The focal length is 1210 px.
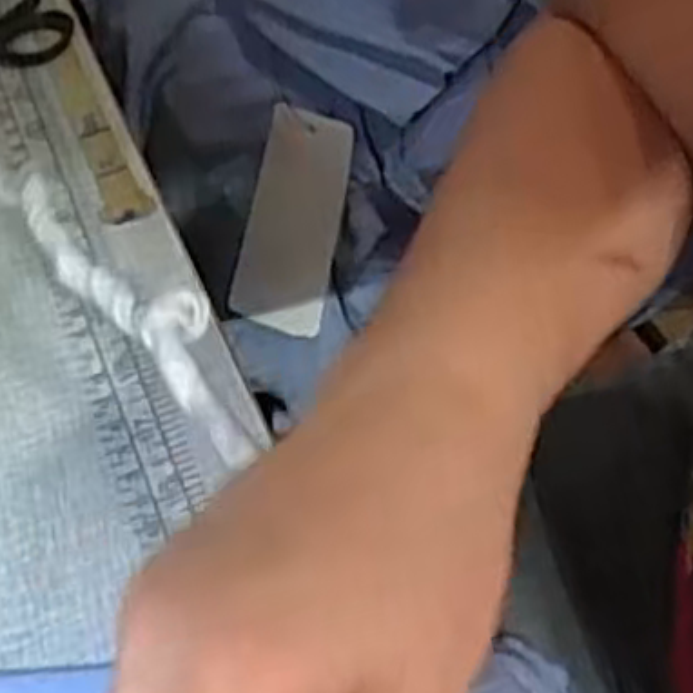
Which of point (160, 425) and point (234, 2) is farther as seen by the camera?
point (234, 2)

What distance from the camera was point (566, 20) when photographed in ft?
1.284

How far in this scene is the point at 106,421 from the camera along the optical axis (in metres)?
0.385

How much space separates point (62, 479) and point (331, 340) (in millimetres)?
294

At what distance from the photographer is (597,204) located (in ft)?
1.077

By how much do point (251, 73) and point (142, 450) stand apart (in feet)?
0.942

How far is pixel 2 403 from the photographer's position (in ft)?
1.295

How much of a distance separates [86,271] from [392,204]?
0.940ft

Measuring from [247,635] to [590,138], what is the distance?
19.2 cm

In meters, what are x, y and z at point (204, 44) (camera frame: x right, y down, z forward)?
(-0.073, -0.154, 0.617)

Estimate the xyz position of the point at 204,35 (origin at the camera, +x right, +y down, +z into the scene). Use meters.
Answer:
(-0.073, -0.159, 0.616)

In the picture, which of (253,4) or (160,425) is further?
(253,4)

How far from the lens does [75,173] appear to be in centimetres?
45.5

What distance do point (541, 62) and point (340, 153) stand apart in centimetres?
25.1

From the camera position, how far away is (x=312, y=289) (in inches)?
25.60

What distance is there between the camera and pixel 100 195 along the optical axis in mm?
446

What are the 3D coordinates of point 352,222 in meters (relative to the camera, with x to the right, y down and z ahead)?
(0.003, -0.065, 0.633)

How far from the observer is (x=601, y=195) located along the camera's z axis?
0.330 metres

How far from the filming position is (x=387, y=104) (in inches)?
23.83

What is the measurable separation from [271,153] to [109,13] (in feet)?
0.373
